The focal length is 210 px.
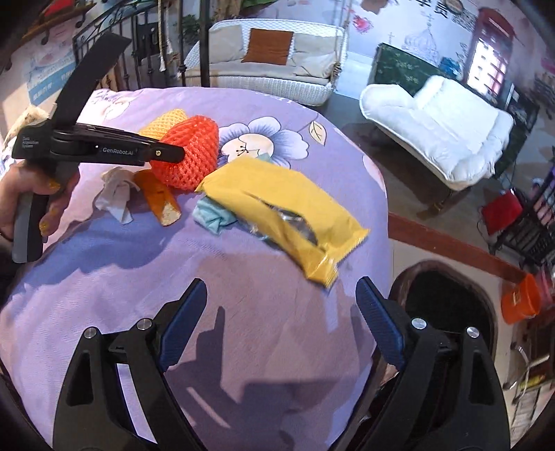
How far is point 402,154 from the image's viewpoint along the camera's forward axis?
4.080ft

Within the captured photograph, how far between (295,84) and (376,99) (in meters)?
0.47

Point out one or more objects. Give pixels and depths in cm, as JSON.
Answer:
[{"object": "orange peel", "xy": [158, 197], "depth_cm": 20.6}, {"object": "purple flowered tablecloth", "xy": [242, 295], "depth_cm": 14.5}, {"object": "yellow wrapper", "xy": [281, 211], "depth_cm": 15.5}, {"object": "light blue scrap", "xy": [213, 216], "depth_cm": 18.3}, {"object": "white tissue", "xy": [116, 193], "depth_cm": 17.4}, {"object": "black trash bin", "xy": [447, 308], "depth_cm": 23.3}]

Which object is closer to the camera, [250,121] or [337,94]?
[250,121]

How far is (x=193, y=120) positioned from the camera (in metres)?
0.20

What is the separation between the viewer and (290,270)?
0.16m

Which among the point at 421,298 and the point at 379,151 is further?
the point at 379,151

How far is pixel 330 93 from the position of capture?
1063mm

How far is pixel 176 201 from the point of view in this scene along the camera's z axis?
0.21 m

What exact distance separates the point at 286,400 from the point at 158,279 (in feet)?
0.43

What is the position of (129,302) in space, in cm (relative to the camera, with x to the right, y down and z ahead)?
(-11.9, 6.1, 12.8)

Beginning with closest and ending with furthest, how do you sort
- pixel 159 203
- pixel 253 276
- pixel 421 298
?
pixel 253 276 → pixel 159 203 → pixel 421 298

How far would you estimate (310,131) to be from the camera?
27.6 cm

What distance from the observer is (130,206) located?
0.651 feet

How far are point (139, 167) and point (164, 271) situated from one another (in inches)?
6.33

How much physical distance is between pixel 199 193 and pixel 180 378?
0.591ft

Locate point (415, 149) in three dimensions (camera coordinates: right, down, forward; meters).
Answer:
(0.624, -0.353, 0.809)

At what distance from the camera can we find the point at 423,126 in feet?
2.69
